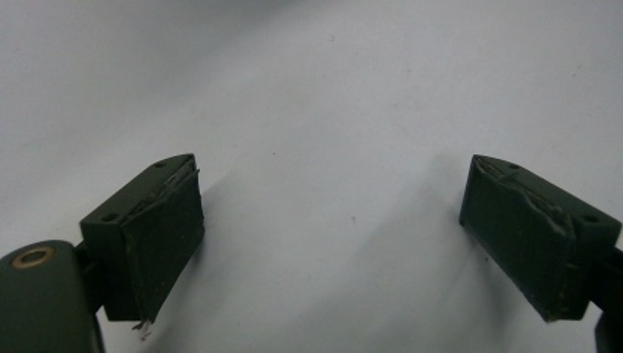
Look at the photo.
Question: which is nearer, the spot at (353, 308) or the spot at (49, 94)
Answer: The spot at (353, 308).

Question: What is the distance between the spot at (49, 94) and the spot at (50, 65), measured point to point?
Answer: About 16 mm.

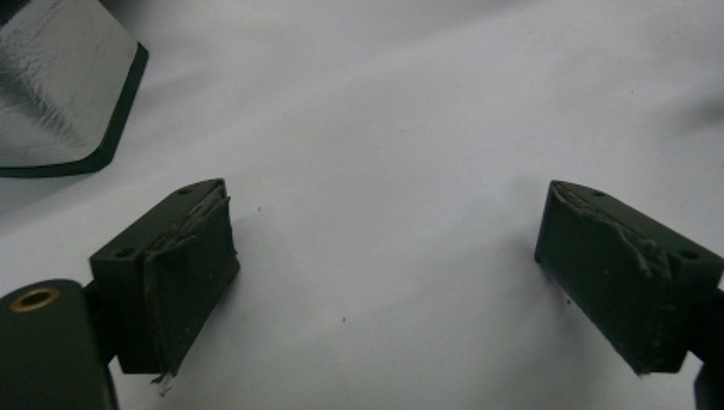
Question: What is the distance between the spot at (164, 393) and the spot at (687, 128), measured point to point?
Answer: About 171 mm.

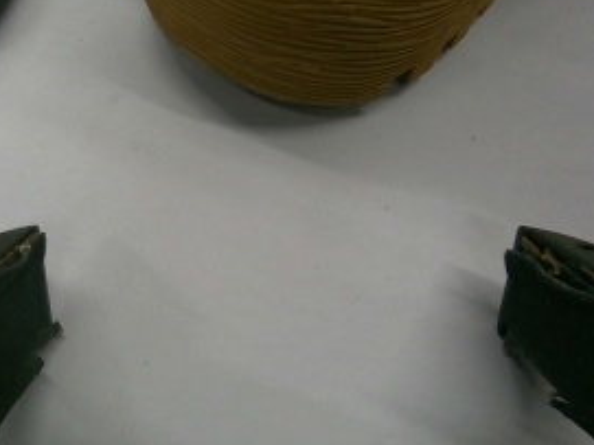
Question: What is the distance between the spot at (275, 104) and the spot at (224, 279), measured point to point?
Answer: About 50 mm.

